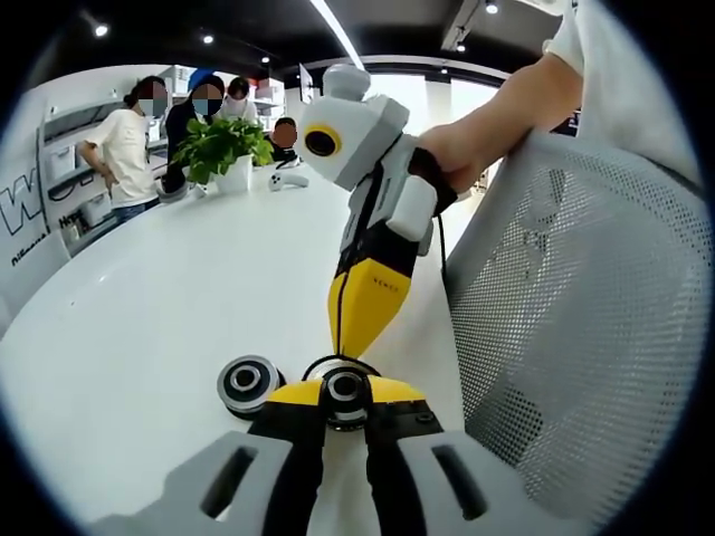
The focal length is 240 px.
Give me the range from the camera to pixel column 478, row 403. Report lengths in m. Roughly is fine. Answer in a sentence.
Seen from the camera, pixel column 478, row 403 lies at a depth of 0.15 m.

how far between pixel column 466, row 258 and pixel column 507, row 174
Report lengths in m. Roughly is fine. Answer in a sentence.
The straight-line distance between pixel column 466, row 258 and pixel column 507, row 174 is 0.11 m.

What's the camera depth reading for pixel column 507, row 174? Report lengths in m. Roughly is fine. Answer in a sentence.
Pixel column 507, row 174 is at a depth of 0.19 m.

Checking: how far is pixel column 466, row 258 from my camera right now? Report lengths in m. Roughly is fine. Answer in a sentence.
Pixel column 466, row 258 is at a depth of 0.24 m.

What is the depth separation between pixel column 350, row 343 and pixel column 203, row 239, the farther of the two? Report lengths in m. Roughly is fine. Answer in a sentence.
The depth gap between pixel column 350, row 343 and the farther pixel column 203, row 239 is 0.26 m.

